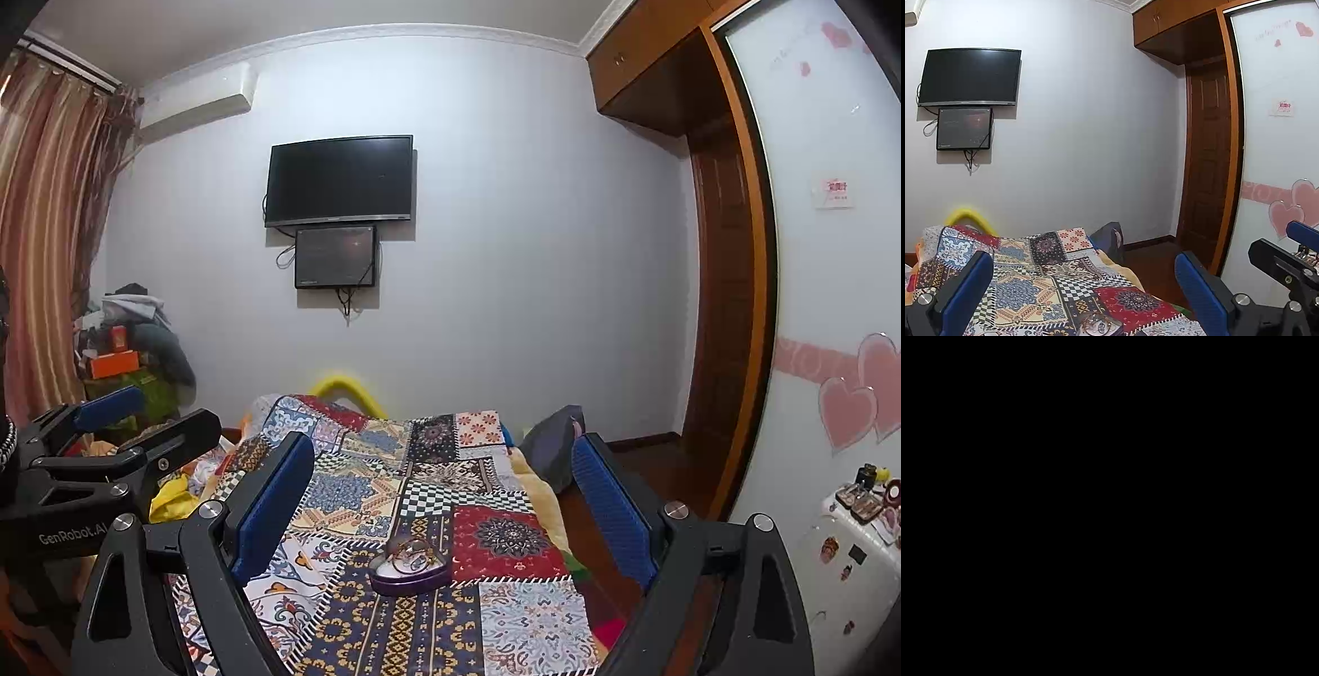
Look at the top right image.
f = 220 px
Operator: Which one is closer up, the purple heart-shaped jewelry tin near <1099, 332> or the patchwork quilt near <1026, 292>?
Robot: The purple heart-shaped jewelry tin.
Operator: In this picture, how far from the camera is pixel <1199, 236>, in cm?
Robot: 203.4 centimeters.
Operator: Depth-wise, pixel <963, 117> or pixel <1157, 237>: which comes first?
Robot: Pixel <963, 117>.
